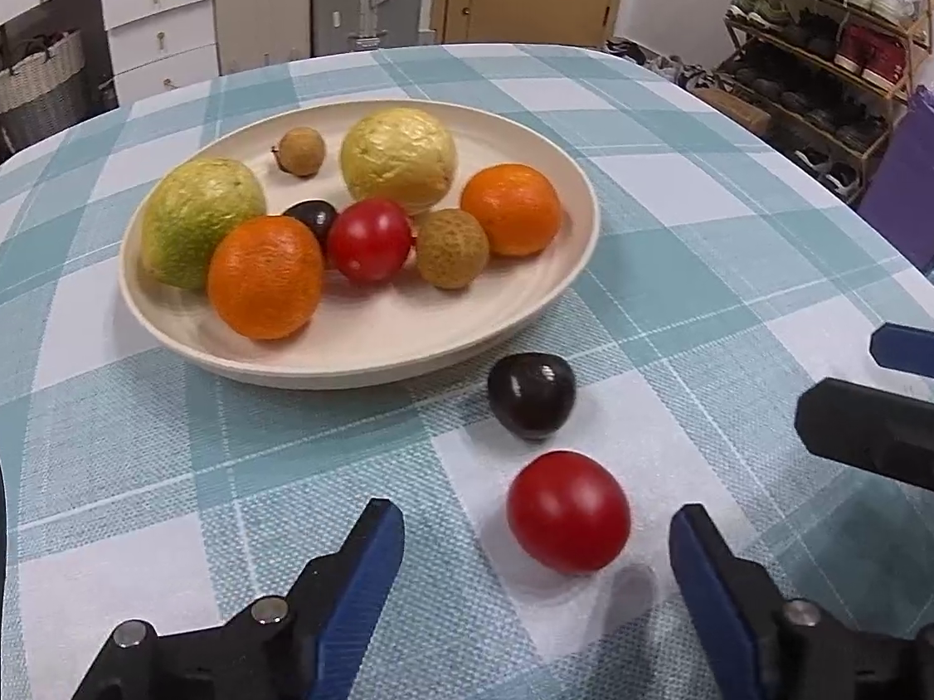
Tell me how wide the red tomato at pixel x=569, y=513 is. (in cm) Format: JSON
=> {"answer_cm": 3.1}
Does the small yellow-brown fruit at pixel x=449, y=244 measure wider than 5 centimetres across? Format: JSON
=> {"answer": false}
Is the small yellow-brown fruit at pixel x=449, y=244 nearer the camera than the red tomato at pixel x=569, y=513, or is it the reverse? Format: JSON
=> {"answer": "red tomato"}
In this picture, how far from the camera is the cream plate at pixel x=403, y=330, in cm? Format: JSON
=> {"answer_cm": 16.9}
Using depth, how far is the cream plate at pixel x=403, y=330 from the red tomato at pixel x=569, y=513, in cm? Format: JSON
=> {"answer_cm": 9.0}
